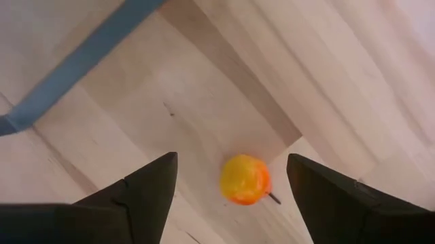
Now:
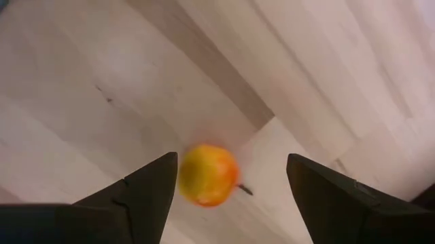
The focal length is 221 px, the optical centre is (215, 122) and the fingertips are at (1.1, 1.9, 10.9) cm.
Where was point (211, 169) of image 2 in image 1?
[248, 173]
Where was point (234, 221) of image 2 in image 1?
[262, 226]
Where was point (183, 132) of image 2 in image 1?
[225, 143]
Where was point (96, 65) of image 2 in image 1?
[165, 88]
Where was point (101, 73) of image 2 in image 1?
[168, 94]
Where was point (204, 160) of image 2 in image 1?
[243, 166]
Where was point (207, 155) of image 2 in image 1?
[244, 162]
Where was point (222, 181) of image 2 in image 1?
[256, 183]
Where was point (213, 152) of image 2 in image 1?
[249, 160]
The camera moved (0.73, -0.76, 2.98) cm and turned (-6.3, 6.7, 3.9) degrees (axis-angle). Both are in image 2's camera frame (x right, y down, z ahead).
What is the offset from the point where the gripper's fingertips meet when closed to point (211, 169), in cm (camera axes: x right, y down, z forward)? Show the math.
Match in image 1: (248, 173)
Lens distortion: small
Without the rotation = (248, 173) rotated by (6.3, -6.7, -3.9) degrees = (224, 146)
Disparity in y = 146 - 169 = -23 px
Pixels from centre = 146 - 122 = 24 px
Depth = (focal length * move down - pixels from centre * move ahead) / disparity = (221 * (-0.76) - 24 * 2.98) / (-23) = (-167.96 - 71.52) / (-23) = -239.48 / (-23) = 10.4 cm
Right of the camera = (x - centre x) * depth / focal length = (211 - 215) * 10.4 / 221 = -0.2 cm
Down from the camera = (y - centre y) * depth / focal length = (169 - 122) * 10.4 / 221 = 2.2 cm
Offset = (right, down, depth) - fingertips = (-0.2, 2.2, 10.4) - (1.1, 1.9, 10.9) = (-1.3, 0.3, -0.5) cm
If I closed now, would that point be between the fingertips? yes
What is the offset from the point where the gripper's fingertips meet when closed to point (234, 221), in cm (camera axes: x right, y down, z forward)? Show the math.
Match in image 1: (262, 226)
Lens distortion: small
Without the rotation = (262, 226) rotated by (6.3, -6.7, -3.9) degrees = (240, 194)
Disparity in y = 194 - 221 = -27 px
Pixels from centre = 194 - 122 = 72 px
Depth = (focal length * move down - pixels from centre * move ahead) / disparity = (221 * (-0.76) - 72 * 2.98) / (-27) = (-167.96 - 214.56) / (-27) = -382.52 / (-27) = 14.2 cm
Right of the camera = (x - centre x) * depth / focal length = (234 - 215) * 14.2 / 221 = 1.2 cm
Down from the camera = (y - centre y) * depth / focal length = (221 - 122) * 14.2 / 221 = 6.4 cm
Offset = (right, down, depth) - fingertips = (1.2, 6.4, 14.2) - (1.1, 1.9, 10.9) = (0.1, 4.5, 3.3) cm
If I closed now, would that point be between the fingertips? no
